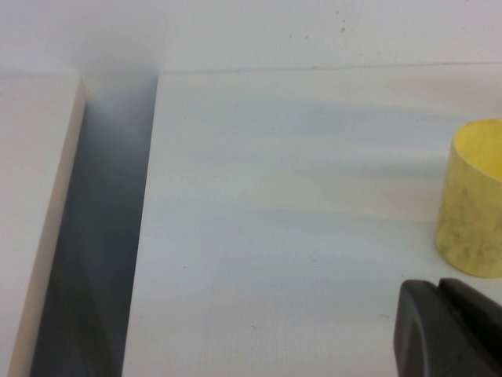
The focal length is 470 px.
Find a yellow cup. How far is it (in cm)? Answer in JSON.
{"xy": [474, 207], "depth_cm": 29.3}
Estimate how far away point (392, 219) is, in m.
0.380
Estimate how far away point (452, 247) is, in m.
0.326
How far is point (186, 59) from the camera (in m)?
0.593
